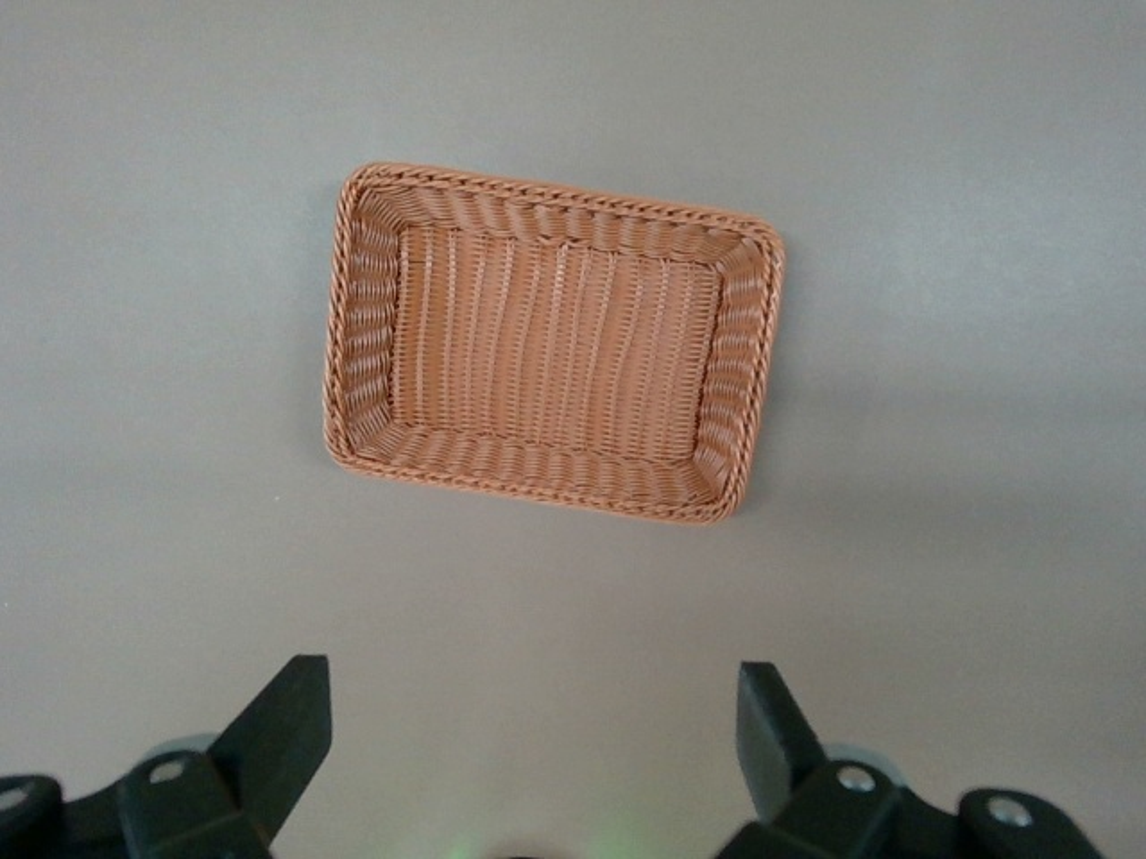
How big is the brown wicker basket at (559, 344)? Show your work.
Actual size: about 34.2 cm
Edges: (331, 309), (765, 376)
Apparent size = sqrt((765 - 331)^2 + (376 - 309)^2) = 439 px
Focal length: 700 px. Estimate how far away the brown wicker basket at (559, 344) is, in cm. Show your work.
Depth = focal length * actual size / apparent size = 700 * 34.2 / 439 = 54.5 cm
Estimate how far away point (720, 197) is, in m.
0.577
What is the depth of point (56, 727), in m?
0.686
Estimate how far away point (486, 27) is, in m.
0.558
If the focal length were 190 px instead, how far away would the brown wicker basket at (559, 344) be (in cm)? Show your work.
Depth = focal length * actual size / apparent size = 190 * 34.2 / 439 = 14.8 cm
